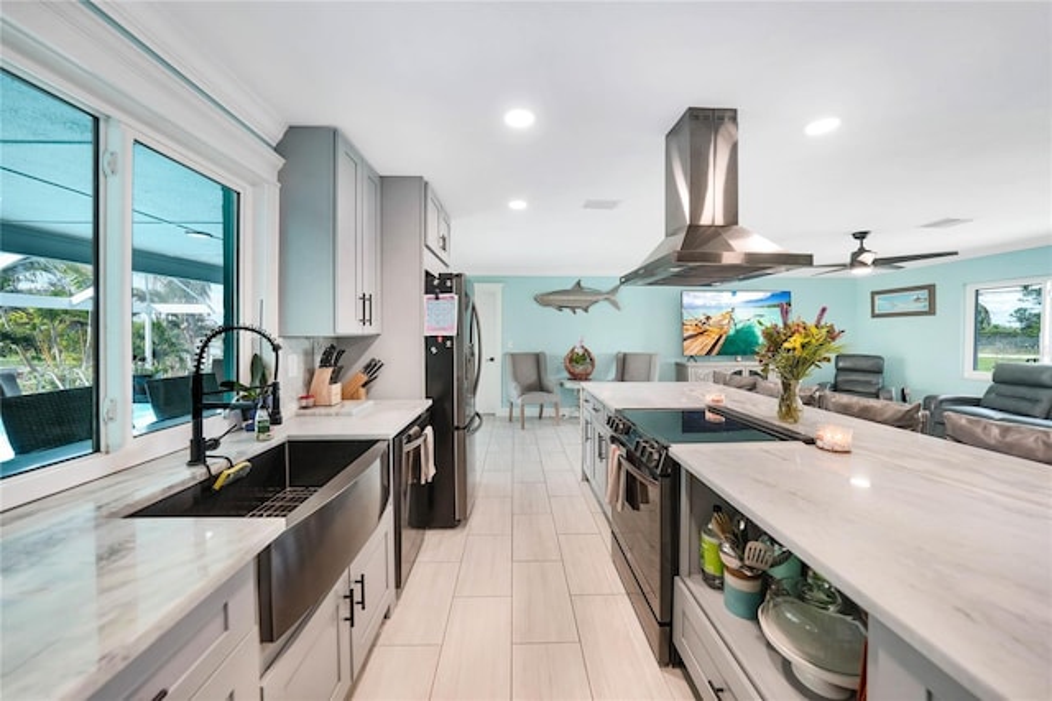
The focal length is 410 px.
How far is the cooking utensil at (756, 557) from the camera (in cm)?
135.5
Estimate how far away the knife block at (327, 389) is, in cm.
244.5
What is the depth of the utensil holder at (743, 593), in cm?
137.5
